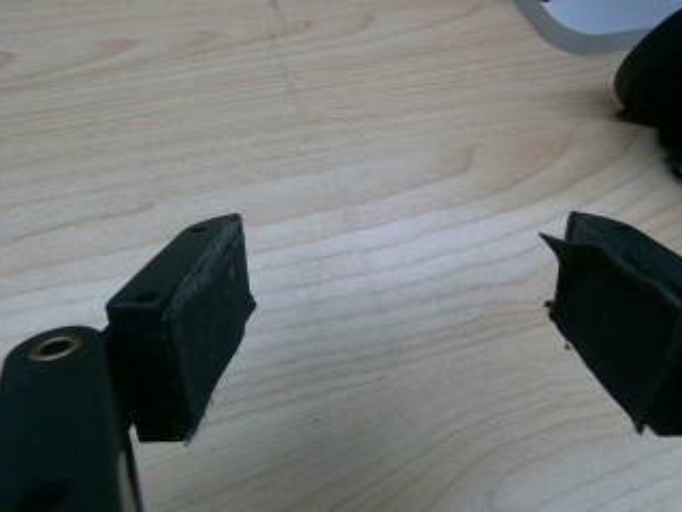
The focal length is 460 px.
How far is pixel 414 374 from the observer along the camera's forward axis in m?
0.150

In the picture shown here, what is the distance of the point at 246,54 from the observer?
0.221 metres

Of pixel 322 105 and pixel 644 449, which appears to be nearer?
pixel 644 449

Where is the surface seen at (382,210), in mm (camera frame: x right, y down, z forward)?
(17, -18, 181)

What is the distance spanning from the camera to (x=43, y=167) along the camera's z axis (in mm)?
182

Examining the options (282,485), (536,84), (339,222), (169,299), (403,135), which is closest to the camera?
(169,299)

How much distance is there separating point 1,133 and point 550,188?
22.3cm

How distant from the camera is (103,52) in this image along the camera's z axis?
21.4 cm

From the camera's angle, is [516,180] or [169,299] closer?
[169,299]

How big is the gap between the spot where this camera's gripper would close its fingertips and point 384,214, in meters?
0.074

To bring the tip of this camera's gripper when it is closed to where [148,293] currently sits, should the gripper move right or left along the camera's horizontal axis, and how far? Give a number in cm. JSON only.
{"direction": "left", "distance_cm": 4.3}

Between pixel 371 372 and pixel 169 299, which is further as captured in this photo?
pixel 371 372

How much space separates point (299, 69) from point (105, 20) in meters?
0.095

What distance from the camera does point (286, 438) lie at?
13.9 cm

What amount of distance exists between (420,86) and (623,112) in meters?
0.102

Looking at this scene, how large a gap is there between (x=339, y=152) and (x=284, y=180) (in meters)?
0.027

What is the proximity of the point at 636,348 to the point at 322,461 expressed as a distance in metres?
0.094

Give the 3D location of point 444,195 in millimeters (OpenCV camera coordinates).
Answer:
(43, -25, 187)

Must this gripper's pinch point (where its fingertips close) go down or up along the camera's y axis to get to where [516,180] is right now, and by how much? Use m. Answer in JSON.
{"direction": "up", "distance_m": 0.028}

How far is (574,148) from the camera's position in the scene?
204 mm

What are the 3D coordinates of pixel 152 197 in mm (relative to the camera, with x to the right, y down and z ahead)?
(-70, -22, 178)

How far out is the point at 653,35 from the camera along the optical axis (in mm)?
179

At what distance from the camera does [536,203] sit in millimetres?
187

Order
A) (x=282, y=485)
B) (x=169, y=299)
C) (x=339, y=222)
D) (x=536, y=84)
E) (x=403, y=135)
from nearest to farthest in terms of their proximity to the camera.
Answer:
(x=169, y=299) < (x=282, y=485) < (x=339, y=222) < (x=403, y=135) < (x=536, y=84)

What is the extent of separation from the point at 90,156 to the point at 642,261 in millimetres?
189

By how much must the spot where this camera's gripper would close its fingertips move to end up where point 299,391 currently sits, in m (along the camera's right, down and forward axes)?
(-0.025, 0.047, 0.039)

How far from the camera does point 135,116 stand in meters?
0.197
